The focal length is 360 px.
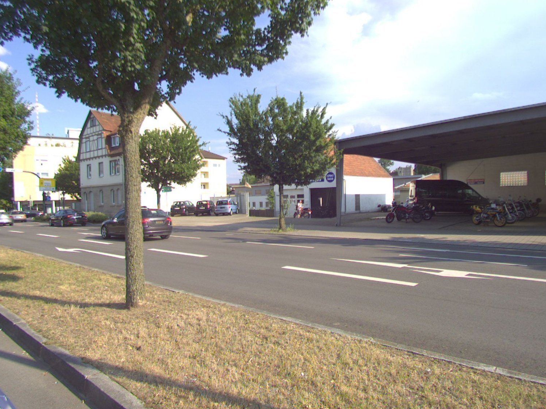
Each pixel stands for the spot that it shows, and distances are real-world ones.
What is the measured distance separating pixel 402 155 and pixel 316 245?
1624 cm

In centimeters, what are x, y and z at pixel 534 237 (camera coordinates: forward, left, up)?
(1352, -970, -119)

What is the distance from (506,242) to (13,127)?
16.9 meters

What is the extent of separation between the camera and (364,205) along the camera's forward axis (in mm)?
34943

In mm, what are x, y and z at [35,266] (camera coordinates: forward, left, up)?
(8362, 5509, -1391)

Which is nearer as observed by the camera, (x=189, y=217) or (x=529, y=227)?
(x=529, y=227)

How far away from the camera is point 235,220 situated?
3122cm

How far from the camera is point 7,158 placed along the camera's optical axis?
480 inches

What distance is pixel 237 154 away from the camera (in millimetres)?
20384

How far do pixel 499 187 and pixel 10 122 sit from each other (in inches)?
1404

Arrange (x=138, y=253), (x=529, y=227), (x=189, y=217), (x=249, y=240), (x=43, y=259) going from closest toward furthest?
1. (x=43, y=259)
2. (x=138, y=253)
3. (x=249, y=240)
4. (x=529, y=227)
5. (x=189, y=217)

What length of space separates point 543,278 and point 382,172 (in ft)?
112

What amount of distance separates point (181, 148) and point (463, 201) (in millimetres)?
20665

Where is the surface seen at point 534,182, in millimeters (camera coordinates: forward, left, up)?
(30817, -22069, 1819)

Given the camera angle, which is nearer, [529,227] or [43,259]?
[43,259]

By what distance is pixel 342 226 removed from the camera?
68.2ft

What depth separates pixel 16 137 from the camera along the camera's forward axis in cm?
1134

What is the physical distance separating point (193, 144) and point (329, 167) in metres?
11.5

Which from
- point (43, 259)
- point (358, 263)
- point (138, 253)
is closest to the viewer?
point (358, 263)

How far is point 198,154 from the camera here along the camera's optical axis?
27036 mm

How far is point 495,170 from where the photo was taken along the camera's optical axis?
32.8 m

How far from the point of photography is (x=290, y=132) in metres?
17.7

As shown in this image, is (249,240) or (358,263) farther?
(249,240)
